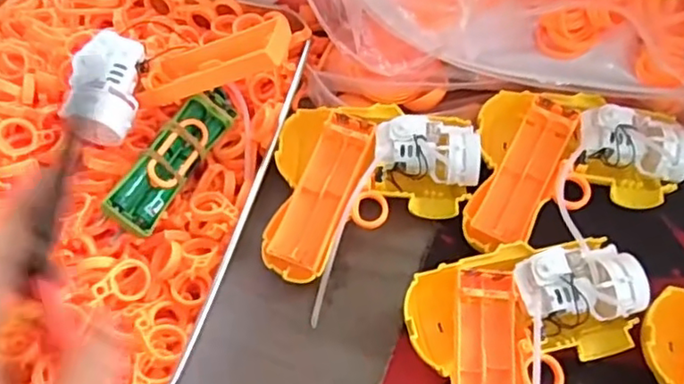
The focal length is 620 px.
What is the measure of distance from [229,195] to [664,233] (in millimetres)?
292

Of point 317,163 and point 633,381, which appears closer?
point 633,381

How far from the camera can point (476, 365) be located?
1.173 ft

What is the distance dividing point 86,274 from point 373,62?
0.212 meters

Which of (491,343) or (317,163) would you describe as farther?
(317,163)

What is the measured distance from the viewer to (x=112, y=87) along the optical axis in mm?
385

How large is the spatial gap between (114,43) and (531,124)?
28.5cm

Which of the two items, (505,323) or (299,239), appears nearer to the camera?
(505,323)

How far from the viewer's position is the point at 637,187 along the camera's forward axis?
1.377ft

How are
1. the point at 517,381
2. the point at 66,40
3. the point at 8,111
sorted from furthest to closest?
the point at 66,40 > the point at 8,111 > the point at 517,381

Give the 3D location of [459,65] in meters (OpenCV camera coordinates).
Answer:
(0.084, -0.090, 0.446)

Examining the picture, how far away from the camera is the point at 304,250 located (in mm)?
393

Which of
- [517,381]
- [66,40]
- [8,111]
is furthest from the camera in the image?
[66,40]

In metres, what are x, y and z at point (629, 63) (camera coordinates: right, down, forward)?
(0.198, -0.088, 0.430)

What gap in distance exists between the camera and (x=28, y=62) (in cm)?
40.9

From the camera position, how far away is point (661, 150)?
15.74 inches

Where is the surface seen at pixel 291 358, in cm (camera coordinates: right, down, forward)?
(-3.1, 10.2, 38.1)

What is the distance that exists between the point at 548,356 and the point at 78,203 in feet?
0.948

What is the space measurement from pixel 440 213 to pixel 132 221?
19.3 centimetres

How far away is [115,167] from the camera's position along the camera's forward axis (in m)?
0.392

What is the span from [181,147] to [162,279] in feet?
0.278

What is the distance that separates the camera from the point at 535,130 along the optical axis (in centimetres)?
43.2

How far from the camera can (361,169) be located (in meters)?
0.413
